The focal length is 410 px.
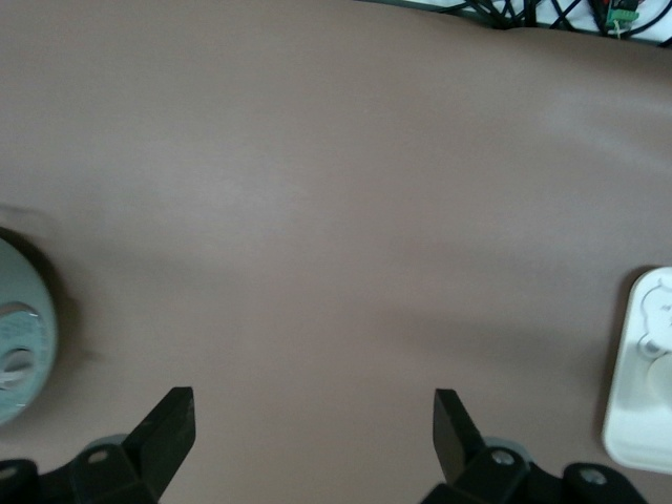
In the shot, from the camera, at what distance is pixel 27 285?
1.442 ft

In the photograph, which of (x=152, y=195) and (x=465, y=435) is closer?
(x=465, y=435)

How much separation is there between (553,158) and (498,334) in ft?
0.658

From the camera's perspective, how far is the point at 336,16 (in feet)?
1.439

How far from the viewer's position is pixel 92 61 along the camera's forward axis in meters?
0.460

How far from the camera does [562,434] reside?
456mm

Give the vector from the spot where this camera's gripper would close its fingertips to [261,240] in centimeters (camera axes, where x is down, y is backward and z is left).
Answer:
(-8.0, -29.8, 7.7)

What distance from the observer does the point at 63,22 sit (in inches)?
18.05

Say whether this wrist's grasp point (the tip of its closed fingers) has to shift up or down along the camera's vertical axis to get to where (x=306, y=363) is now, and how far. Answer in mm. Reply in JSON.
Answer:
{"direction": "down", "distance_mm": 61}

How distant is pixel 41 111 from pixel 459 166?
48.2 centimetres

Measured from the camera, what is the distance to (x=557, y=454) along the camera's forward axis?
1.502ft

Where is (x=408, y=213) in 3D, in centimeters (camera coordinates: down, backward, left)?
(-4.7, -44.9, -7.7)

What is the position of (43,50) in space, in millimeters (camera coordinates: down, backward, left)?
(-235, -462, 338)

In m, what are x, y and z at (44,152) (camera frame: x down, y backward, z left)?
(-0.121, -0.471, 0.344)

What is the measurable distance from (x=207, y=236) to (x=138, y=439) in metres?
0.370

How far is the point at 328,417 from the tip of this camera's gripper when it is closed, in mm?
332

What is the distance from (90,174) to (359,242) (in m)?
0.322

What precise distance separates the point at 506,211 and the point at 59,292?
527mm

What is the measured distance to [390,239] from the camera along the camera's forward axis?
0.452 meters

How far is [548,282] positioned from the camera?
0.444 meters

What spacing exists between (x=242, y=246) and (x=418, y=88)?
0.261 metres

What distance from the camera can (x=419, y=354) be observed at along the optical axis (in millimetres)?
460

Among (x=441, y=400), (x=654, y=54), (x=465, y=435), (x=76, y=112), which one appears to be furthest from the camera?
(x=76, y=112)

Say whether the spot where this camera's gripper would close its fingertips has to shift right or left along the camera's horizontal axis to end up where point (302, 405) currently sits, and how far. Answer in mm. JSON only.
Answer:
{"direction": "left", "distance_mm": 32}

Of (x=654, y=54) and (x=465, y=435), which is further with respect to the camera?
(x=654, y=54)

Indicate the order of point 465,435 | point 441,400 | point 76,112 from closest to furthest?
point 465,435
point 441,400
point 76,112

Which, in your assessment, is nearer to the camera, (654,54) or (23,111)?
(654,54)
